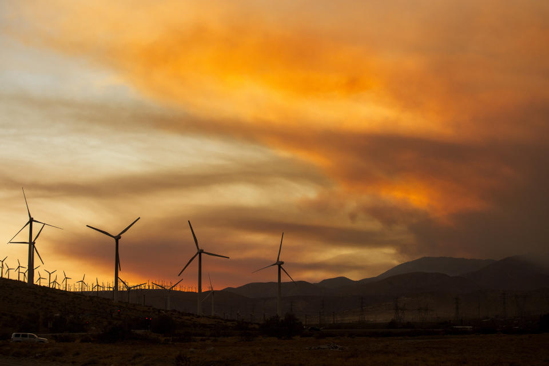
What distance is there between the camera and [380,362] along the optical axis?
194 ft

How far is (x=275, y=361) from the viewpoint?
6097 centimetres

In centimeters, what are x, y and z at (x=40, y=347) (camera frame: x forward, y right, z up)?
(7569, -3064, -2151)

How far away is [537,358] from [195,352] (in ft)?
133

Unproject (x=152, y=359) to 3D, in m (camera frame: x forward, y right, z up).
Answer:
(63.44, -13.39, -19.35)

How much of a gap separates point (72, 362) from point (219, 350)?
1971cm

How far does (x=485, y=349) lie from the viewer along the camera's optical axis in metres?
79.7

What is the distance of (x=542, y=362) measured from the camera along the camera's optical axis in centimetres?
6119

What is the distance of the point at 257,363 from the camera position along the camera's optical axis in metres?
59.7

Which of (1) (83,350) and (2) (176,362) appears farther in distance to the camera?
(1) (83,350)

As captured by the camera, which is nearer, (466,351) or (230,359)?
(230,359)

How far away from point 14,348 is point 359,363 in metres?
45.2

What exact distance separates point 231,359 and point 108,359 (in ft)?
44.4

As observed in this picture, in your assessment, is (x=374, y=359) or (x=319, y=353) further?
(x=319, y=353)

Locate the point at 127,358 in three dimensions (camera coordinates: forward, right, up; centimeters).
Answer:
(6475, -1648, -1968)

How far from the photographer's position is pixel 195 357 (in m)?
65.6

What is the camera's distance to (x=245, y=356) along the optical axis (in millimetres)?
66438

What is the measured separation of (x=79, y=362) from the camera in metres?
63.1

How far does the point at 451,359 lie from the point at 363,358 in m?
9.84

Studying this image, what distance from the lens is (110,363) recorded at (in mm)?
61031

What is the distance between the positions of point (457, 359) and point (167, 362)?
3150 centimetres
